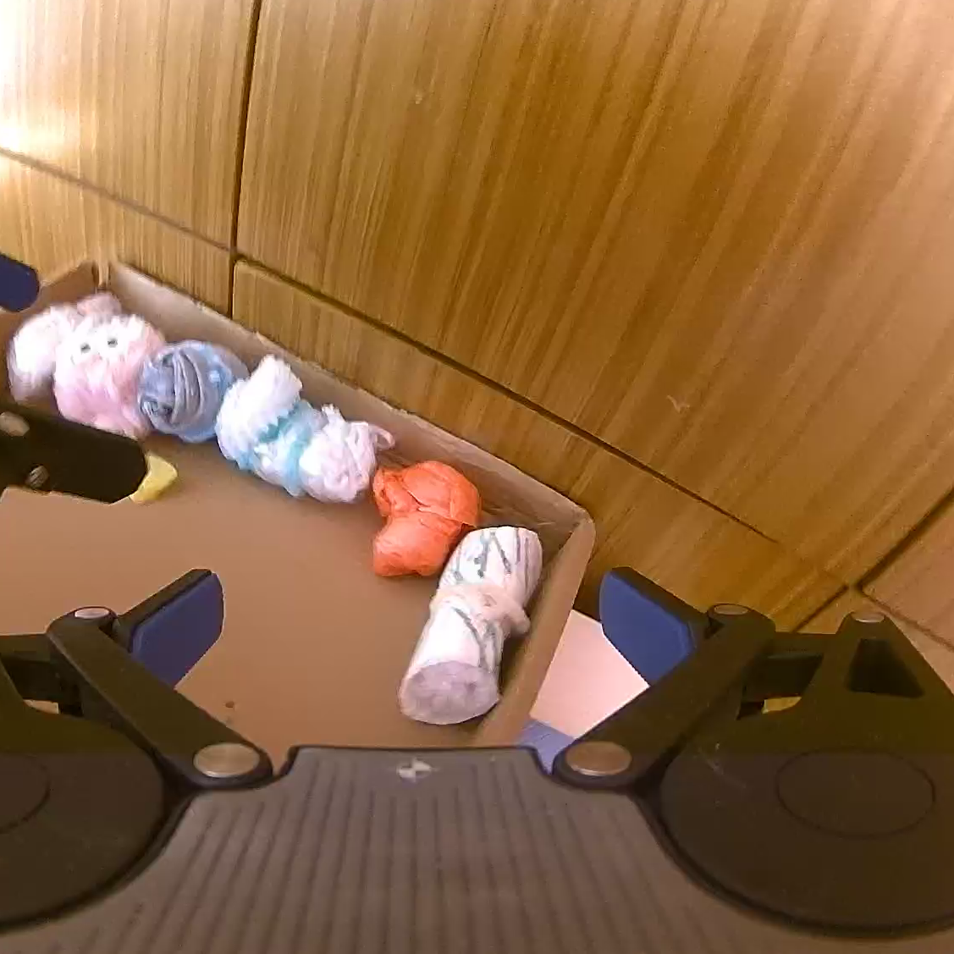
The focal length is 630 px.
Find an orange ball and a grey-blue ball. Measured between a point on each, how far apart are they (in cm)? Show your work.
Orange ball: at (419, 513), depth ≈ 27.6 cm
Grey-blue ball: at (182, 386), depth ≈ 27.5 cm
Difference across the image ≈ 12.3 cm
Depth difference = 27.6 − 27.5 = 0.1 cm
Straight-line distance = √(difference across the image² + depth difference²) = √(12.3² + 0.1²) = 12.3 cm
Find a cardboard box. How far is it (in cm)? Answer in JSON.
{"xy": [282, 581], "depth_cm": 26.7}
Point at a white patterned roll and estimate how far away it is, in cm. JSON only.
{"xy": [473, 622], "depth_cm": 23.2}
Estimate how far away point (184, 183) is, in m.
0.285
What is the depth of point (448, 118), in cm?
20.6
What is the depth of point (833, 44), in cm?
12.8
